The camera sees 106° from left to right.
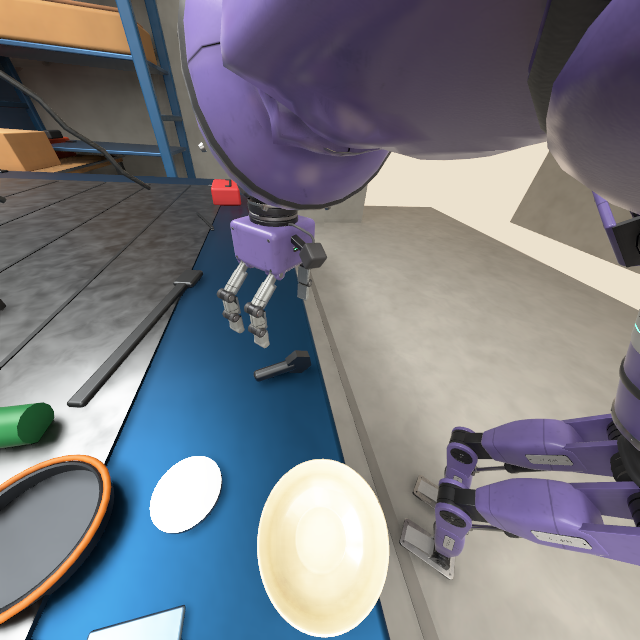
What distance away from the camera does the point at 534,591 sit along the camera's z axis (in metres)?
0.904

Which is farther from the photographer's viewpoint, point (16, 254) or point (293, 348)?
point (16, 254)

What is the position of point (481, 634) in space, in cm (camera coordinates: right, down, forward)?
(55.7, 108.4, 81.6)

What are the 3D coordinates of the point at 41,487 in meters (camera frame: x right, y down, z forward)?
(-0.381, 0.229, 0.324)

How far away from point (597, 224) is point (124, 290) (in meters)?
6.028

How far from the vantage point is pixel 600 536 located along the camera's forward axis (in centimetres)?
44.6

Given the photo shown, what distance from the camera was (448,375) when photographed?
66.79 inches

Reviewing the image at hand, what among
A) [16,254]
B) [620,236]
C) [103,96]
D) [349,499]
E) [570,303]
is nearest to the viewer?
[349,499]

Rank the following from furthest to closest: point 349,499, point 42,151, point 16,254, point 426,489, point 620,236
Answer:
point 42,151 > point 426,489 > point 16,254 > point 620,236 > point 349,499

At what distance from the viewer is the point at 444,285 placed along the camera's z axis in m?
2.725

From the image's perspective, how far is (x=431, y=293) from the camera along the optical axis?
256.7cm

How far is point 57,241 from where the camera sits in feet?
2.967

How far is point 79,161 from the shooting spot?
254.6 cm

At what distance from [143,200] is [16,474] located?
1.535 m

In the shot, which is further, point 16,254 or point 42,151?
point 42,151

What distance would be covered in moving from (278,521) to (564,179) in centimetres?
638.2

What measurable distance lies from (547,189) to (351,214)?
12.145ft

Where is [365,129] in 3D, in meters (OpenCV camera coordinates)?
(0.014, -0.058, 0.072)

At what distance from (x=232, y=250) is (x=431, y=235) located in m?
4.021

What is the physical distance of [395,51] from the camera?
42 mm

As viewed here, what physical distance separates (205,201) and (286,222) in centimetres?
148.5

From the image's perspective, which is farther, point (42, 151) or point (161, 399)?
point (42, 151)

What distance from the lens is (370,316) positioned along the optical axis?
217.4 centimetres
